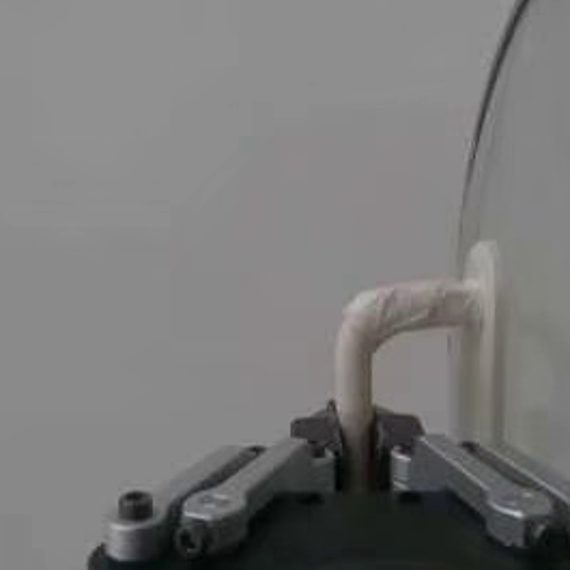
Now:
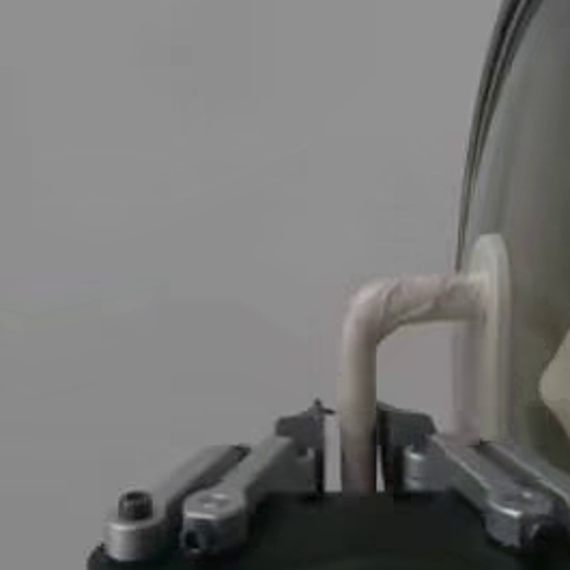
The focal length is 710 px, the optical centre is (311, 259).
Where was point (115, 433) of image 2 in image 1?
[221, 245]
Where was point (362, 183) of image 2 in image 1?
[458, 7]
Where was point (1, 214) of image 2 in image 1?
[113, 36]
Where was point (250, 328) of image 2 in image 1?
[351, 145]
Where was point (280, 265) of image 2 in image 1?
[379, 85]
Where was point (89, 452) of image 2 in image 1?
[197, 264]
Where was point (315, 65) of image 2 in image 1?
out of view
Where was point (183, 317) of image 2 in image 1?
[287, 134]
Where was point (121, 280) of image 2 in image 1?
[227, 100]
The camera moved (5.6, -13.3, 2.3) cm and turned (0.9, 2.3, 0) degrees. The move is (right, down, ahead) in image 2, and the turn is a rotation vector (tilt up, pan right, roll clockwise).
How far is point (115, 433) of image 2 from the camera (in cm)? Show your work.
Match in image 1: (221, 245)
Lens distortion: small
Corrected for the turn = (221, 245) rotated by (-0.9, -2.3, 0) degrees = (192, 256)
Parallax in y = 256 − 433 = -177 px
Pixels from centre = 256 − 259 = -3 px
Depth = (focal length × move down − pixels from centre × move ahead) / parallax = (710 × (-13.3) − (-3) × 2.3) / (-177) = (-9443 − (-6.9)) / (-177) = -9436.1 / (-177) = 53.3 cm
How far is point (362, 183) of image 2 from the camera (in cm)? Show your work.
Match in image 1: (458, 7)
Lens distortion: small
Corrected for the turn = (458, 7) rotated by (-0.9, -2.3, 0) degrees = (428, 21)
Parallax in y = 21 − 183 = -162 px
Pixels from centre = 21 − 259 = -238 px
Depth = (focal length × move down − pixels from centre × move ahead) / parallax = (710 × (-13.3) − (-238) × 2.3) / (-162) = (-9443 − (-547.4)) / (-162) = -8895.6 / (-162) = 54.9 cm
